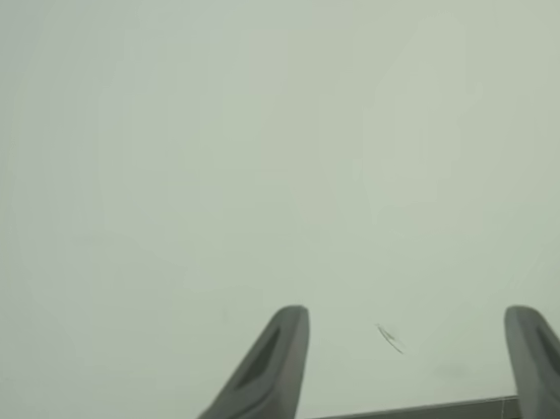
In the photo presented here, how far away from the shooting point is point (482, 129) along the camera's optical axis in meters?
0.492

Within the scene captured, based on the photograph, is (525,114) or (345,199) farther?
(345,199)

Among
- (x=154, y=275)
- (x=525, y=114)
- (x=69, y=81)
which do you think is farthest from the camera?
(x=154, y=275)

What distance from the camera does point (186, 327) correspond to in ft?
2.092

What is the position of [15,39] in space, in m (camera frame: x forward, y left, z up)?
(0.535, 0.234, 0.154)

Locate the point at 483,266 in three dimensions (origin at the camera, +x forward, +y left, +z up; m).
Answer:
(0.551, -0.237, -0.066)

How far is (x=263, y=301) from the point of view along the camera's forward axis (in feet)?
1.997

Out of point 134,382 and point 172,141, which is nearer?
point 172,141

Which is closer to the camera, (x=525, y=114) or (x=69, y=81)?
(x=525, y=114)

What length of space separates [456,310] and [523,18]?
13.37 inches

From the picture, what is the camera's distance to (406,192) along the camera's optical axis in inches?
20.94

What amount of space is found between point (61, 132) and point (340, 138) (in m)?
0.274

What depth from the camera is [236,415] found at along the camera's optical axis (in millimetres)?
77

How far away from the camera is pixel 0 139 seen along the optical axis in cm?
57.6

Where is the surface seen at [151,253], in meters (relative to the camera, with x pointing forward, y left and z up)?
(0.604, 0.137, -0.050)

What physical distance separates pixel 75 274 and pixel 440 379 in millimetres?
459

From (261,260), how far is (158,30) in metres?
0.251

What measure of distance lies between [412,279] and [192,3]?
36.1 centimetres

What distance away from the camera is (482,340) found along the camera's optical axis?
591mm

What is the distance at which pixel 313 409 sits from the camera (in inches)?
26.17

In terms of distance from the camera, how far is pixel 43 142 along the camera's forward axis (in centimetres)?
57.1

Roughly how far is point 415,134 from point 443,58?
8.0 centimetres

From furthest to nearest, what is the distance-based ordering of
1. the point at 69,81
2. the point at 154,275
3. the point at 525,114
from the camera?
the point at 154,275
the point at 69,81
the point at 525,114
